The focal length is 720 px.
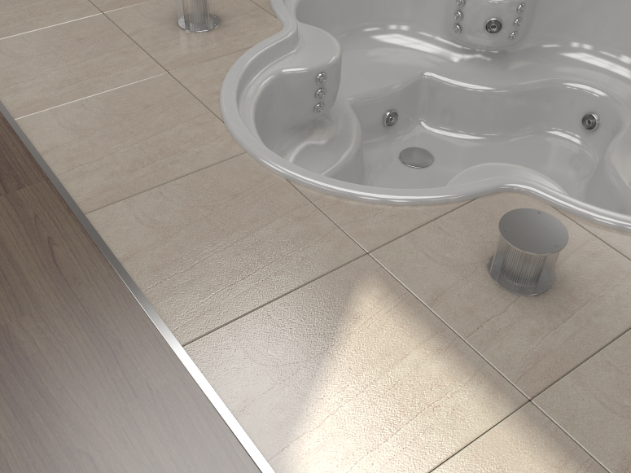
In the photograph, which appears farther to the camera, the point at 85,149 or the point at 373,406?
the point at 85,149

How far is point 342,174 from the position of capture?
2.65 metres

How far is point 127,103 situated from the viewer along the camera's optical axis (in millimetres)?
2142

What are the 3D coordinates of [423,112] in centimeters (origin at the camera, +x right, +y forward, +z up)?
(48, 322, 55)

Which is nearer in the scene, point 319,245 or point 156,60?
point 319,245

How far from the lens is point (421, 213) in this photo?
1.81 metres

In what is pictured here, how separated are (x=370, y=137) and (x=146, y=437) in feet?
6.61

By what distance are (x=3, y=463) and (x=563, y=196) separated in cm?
140

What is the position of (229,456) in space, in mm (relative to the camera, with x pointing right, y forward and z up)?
(-155, 1297, -394)

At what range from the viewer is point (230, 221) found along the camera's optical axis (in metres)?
1.77

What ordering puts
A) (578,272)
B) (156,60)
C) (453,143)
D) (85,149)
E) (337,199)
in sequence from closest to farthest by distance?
(578,272) → (337,199) → (85,149) → (156,60) → (453,143)

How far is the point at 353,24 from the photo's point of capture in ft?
10.5

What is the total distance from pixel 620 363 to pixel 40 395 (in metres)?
1.15

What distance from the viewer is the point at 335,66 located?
2.50 m

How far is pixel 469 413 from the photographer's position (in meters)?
1.38

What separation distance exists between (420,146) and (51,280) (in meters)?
1.91

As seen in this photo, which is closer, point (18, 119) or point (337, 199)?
point (337, 199)

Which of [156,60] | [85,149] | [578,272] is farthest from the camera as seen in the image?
[156,60]

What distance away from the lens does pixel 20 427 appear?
1.33m

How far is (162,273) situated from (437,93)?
1.87m

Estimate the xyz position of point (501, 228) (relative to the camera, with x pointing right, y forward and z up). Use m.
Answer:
(0.41, 1.58, 0.02)

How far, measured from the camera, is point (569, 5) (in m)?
3.07

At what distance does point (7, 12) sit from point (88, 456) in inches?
73.5
